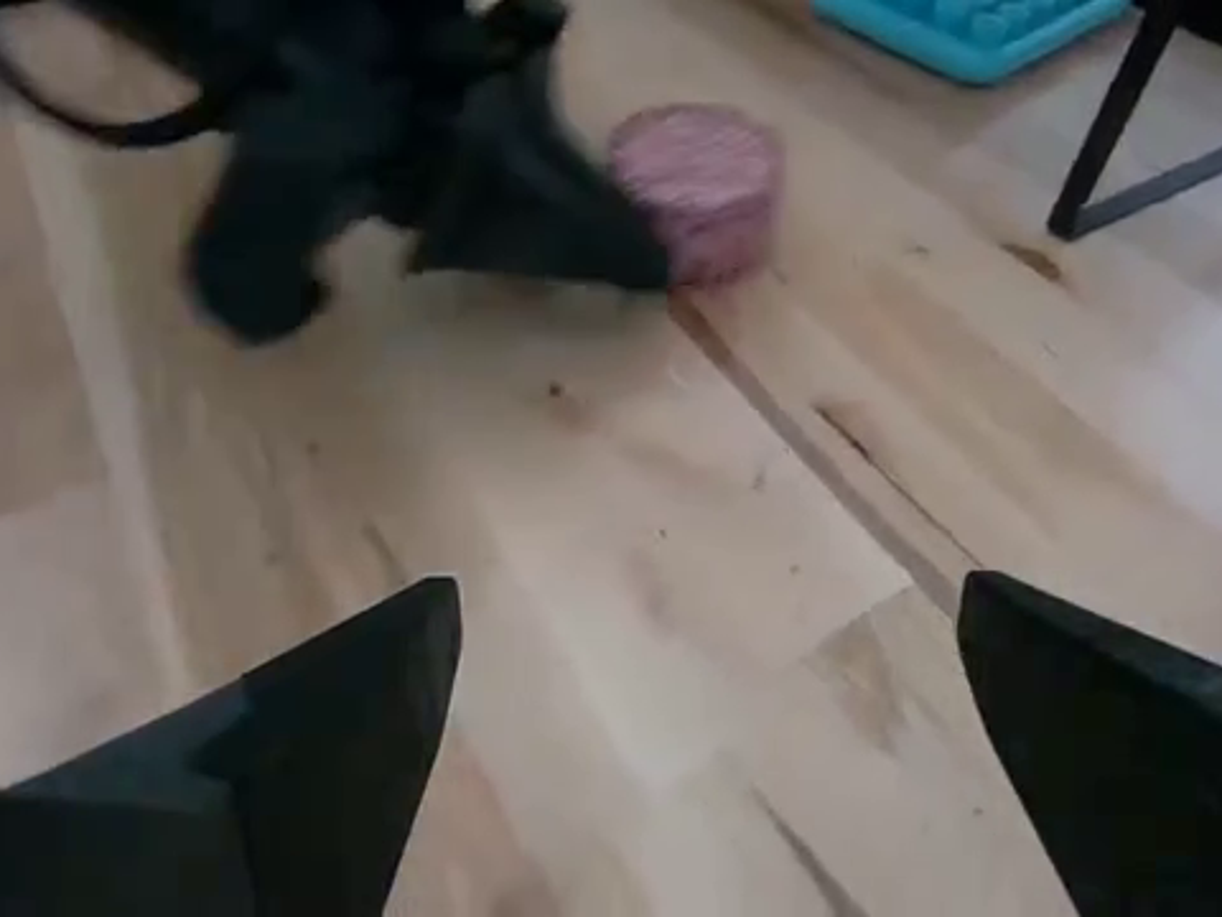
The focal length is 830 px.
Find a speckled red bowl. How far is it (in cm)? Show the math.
Location: (696, 161)
Opposite edges: (666, 108), (757, 264)
Size in the image = √((757 - 666)² + (264 - 108)²) = 181 px
Actual size ≈ 6.4 cm
Depth = focal length × actual size / size in the image = 830 × 6.4 / 181 = 29.3 cm
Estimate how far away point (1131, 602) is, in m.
0.218
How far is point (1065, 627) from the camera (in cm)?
8.6
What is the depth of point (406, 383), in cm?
26.4
